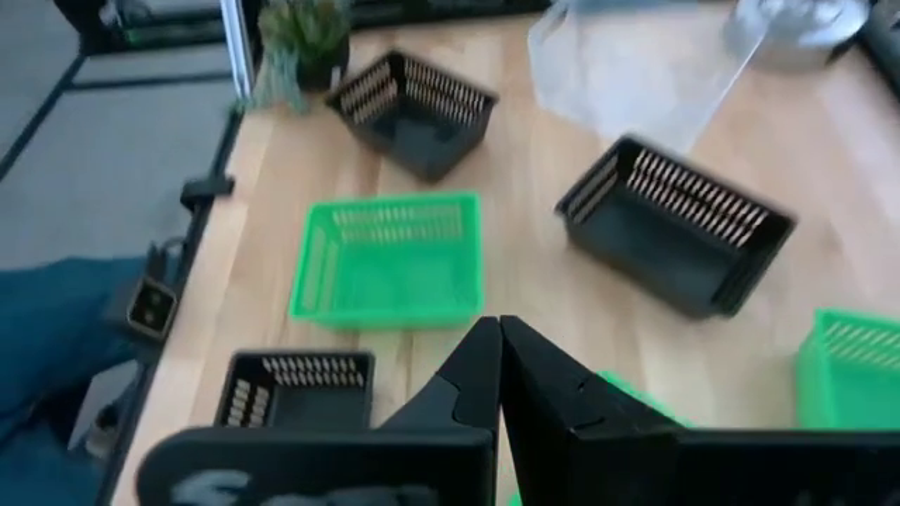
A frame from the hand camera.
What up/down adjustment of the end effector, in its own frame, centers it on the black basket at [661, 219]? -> Down by 6.0 centimetres.
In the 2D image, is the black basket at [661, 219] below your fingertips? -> No.
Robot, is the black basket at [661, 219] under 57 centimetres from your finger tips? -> Yes.
